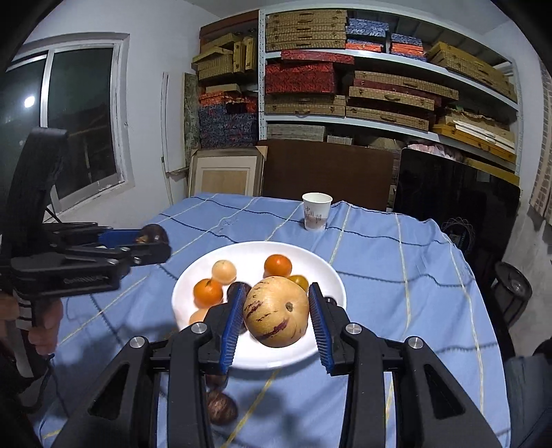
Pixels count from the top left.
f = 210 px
distance camera the surface at (322, 165)
I need it in centimeters.
~125.7 cm
Please estimate how far the surface at (161, 112) lies from the surface at (322, 165). I need it in centimeters.
~121.3 cm
please estimate depth for the surface at (135, 117)
I need it in centimeters.
~102.2 cm
I'm wondering how far the surface at (232, 400) is from the surface at (235, 386). I need it in centimeters.
~2.7 cm
Which one is more distant from the lens: the surface at (235, 386) or the surface at (232, 400)?
the surface at (235, 386)
the camera and the surface at (274, 133) more than 200 cm apart?
no
How far off is the surface at (254, 190) from whoever took this picture? I need it in centimeters.
~139.8 cm
Give me the range from the camera to the surface at (161, 112). I need it in centimeters.
~118.6 cm
